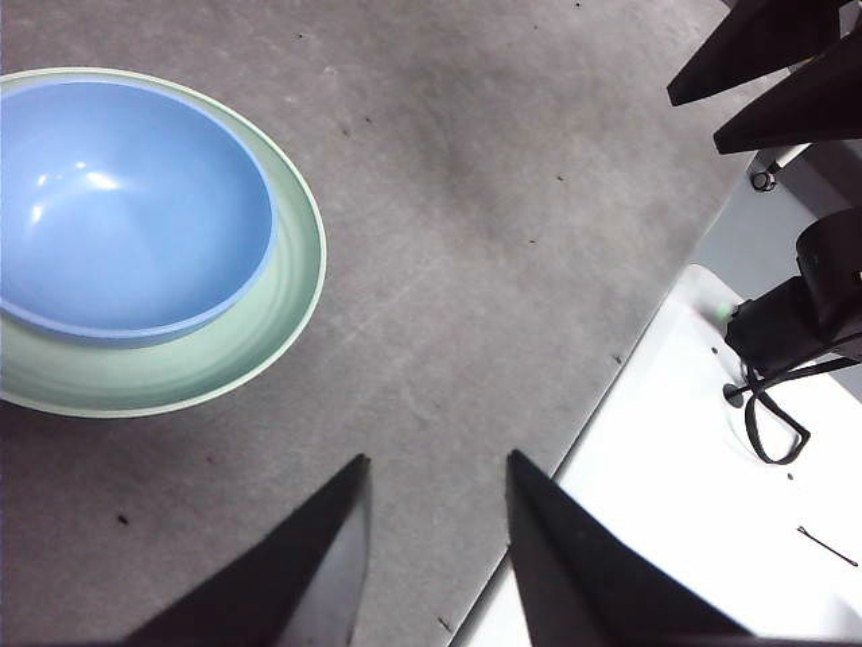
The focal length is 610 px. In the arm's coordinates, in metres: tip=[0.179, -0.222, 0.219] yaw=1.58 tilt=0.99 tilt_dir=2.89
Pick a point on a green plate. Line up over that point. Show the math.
Green plate: pixel (49, 374)
Spot straight below the gripper: (285, 615)
Error right in the picture ≈ -0.111 m
Error up in the picture ≈ 0.074 m
Picture right, in the arm's axes = (cos(yaw), sin(yaw)) = (cos(1.58), sin(1.58)) = (-0.009, 1.000)
Picture up, in the arm's axes = (-sin(yaw), cos(yaw)) = (-1.000, -0.009)
Move = error right × picture right + error up × picture up = -0.111 × (-0.009, 1.000) + 0.074 × (-1.000, -0.009) = (-0.073, -0.112) m
Goal = tip + move = (0.179, -0.222) + (-0.073, -0.112) = (0.106, -0.334) m
Length of the move = √((-0.073)² + (-0.112)²) = 0.134 m
Lined up to begin with (within 0.02 m)? 0.134 ≥ 0.02, so no
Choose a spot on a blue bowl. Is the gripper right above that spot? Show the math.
Blue bowl: pixel (139, 221)
Spot straight below the gripper: (285, 615)
Error right in the picture ≈ -0.101 m
Error up in the picture ≈ 0.169 m
Picture right, in the arm's axes = (cos(yaw), sin(yaw)) = (cos(1.58), sin(1.58)) = (-0.009, 1.000)
Picture up, in the arm's axes = (-sin(yaw), cos(yaw)) = (-1.000, -0.009)
Move = error right × picture right + error up × picture up = -0.101 × (-0.009, 1.000) + 0.169 × (-1.000, -0.009) = (-0.168, -0.103) m
Goal = tip + move = (0.179, -0.222) + (-0.168, -0.103) = (0.011, -0.325) m
Length of the move = √((-0.168)² + (-0.103)²) = 0.197 m
Lined up (within 0.02 m)? 0.197 ≥ 0.02, so no
